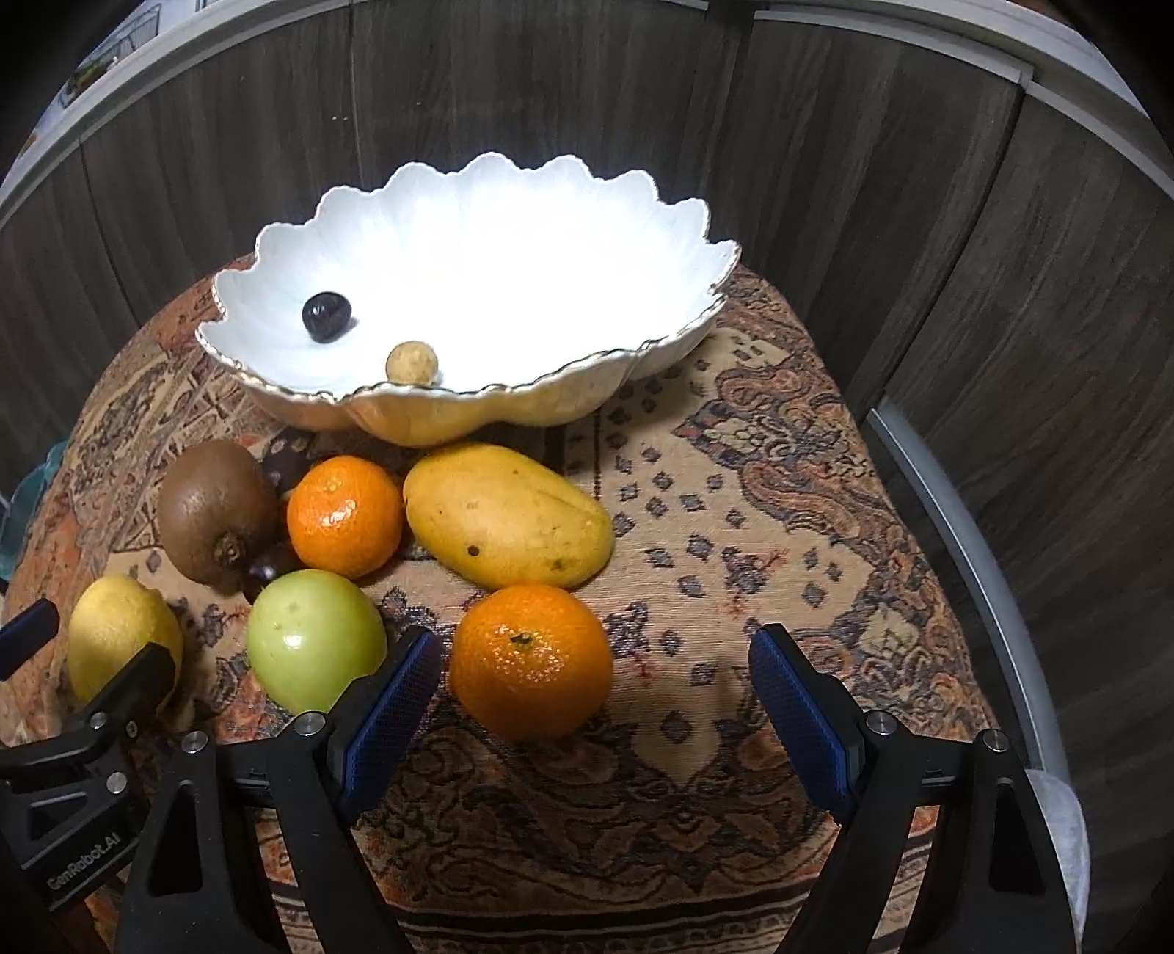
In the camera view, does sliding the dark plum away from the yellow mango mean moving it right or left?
Left.
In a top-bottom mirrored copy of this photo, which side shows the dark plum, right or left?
Left.
